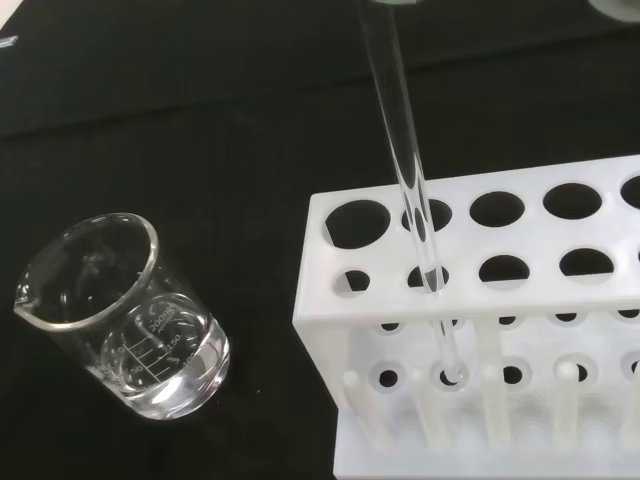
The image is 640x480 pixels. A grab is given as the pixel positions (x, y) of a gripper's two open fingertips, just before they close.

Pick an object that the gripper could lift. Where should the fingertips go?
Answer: [[39, 370], [189, 246]]

